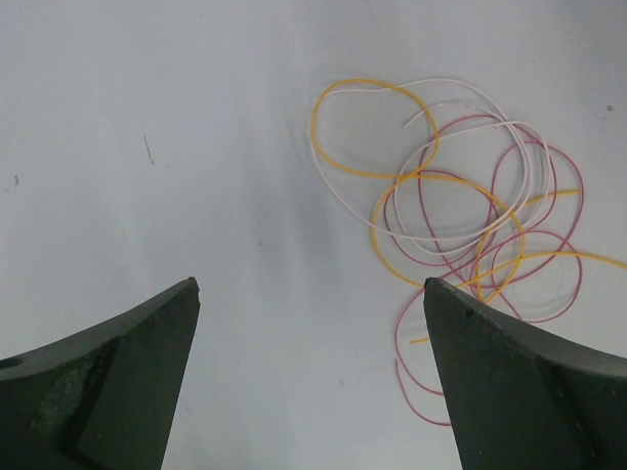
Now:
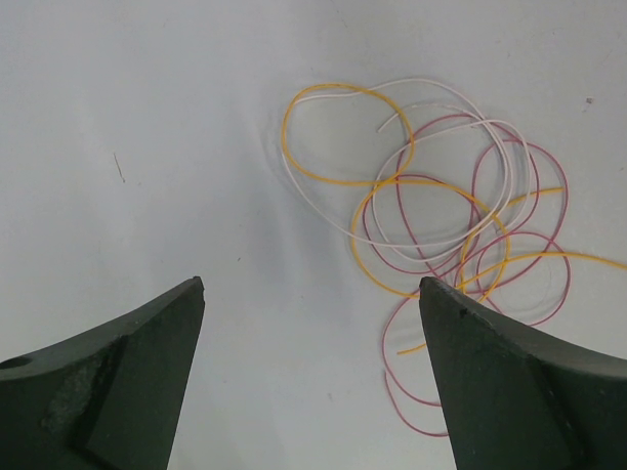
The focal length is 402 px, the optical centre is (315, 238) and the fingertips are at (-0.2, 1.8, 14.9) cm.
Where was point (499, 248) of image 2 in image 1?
[514, 245]
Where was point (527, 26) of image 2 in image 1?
[554, 32]
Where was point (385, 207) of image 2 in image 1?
[406, 200]
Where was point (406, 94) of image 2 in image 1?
[433, 93]
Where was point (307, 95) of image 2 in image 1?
[338, 89]
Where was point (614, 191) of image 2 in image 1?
out of view
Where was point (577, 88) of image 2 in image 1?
[598, 95]
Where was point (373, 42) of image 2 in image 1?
[404, 41]
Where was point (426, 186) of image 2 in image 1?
[447, 182]
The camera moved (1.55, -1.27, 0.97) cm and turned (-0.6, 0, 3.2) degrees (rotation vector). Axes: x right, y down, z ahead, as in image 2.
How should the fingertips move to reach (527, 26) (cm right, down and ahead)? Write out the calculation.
Match in image 1: (554, 32)
Lens distortion: small
Without the rotation = (554, 32) rotated by (0.6, 0, -3.2) degrees = (543, 14)
Shift in x = 543 - 527 = 16 px
Pixels from centre = 543 - 315 = 228 px
Depth = (focal length * move right - pixels from centre * move ahead) / shift = (402 * 1.55 - 228 * 0.97) / 16 = (623.1 - 221.16) / 16 = 401.94 / 16 = 25.1 cm
Right of the camera ≈ 13.4 cm
Down from the camera ≈ -13.5 cm
From the fingertips = (right, down, depth) - fingertips = (13.4, -13.5, 25.1) - (-0.2, 1.8, 14.9) = (13.6, -15.3, 10.2) cm
If I closed now, would that point be between the fingertips? no
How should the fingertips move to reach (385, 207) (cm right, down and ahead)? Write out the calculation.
Match in image 1: (406, 200)
Lens distortion: small
Without the rotation = (406, 200) rotated by (0.6, 0, -3.2) degrees = (404, 191)
Shift in x = 404 - 385 = 19 px
Pixels from centre = 404 - 315 = 89 px
Depth = (focal length * move right - pixels from centre * move ahead) / shift = (402 * 1.55 - 89 * 0.97) / 19 = (623.1 - 86.33) / 19 = 536.77 / 19 = 28.3 cm
Right of the camera = (x - centre x) * depth / focal length = (385 - 315) * 28.3 / 402 = 4.9 cm
Down from the camera = (y - centre y) * depth / focal length = (207 - 238) * 28.3 / 402 = -2.2 cm
From the fingertips = (right, down, depth) - fingertips = (4.9, -2.2, 28.3) - (-0.2, 1.8, 14.9) = (5.1, -4.0, 13.4) cm
If I closed now, would that point be between the fingertips? no
